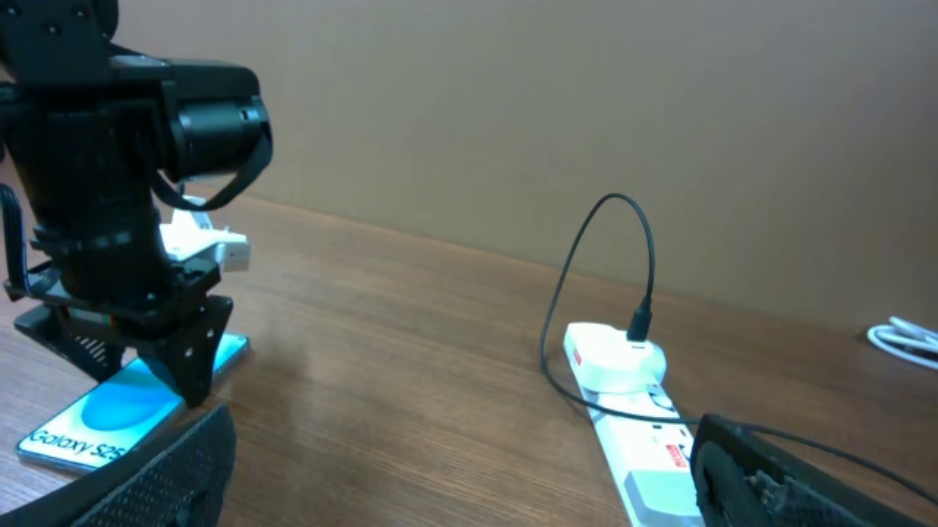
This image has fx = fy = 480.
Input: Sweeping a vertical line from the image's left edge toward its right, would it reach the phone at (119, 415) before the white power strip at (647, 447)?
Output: yes
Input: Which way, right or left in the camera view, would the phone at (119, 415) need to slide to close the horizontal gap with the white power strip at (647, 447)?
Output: right
